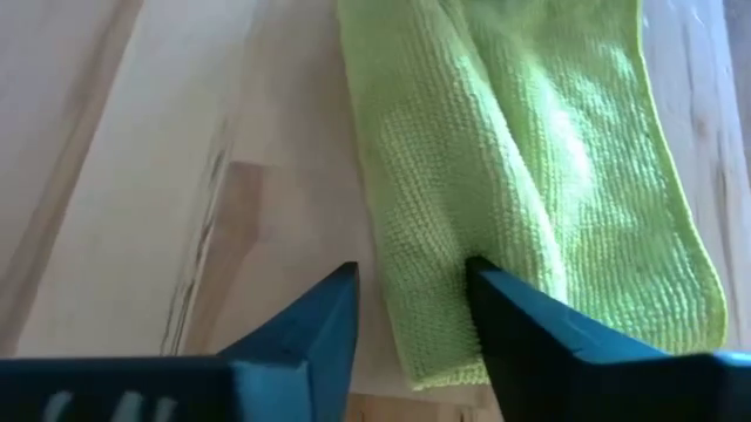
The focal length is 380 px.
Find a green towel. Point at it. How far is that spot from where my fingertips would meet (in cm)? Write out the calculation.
Where the fingertips would meet: pixel (419, 277), depth ≈ 10.9 cm
Green towel: pixel (520, 176), depth ≈ 9.8 cm
Ahead = object depth − fingertip depth = 9.8 − 10.9 = -1.1 cm
Right of the fingertips ≈ 2.5 cm
Down from the fingertips ≈ -2.8 cm
Straight-line distance = √(ahead² + right² + down²) = √((-1.1)² + 2.5² + (-2.8)²) = 3.9 cm
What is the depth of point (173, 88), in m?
0.104
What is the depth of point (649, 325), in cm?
9.7
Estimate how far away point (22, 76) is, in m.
0.102
